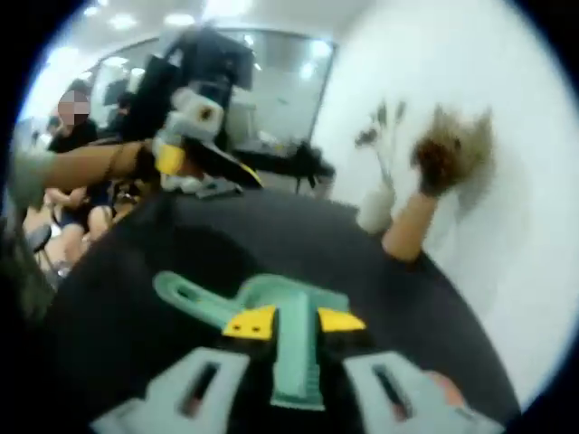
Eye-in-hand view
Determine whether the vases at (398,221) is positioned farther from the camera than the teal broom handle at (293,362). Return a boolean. True
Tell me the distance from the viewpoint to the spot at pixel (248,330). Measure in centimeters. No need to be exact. 8 cm.
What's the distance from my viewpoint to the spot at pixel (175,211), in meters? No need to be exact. 0.31 m.
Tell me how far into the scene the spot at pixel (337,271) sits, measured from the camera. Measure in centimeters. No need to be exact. 28 cm.
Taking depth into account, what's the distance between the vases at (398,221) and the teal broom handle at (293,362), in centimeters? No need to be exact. 32 cm.
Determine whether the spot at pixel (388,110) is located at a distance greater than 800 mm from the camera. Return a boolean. False
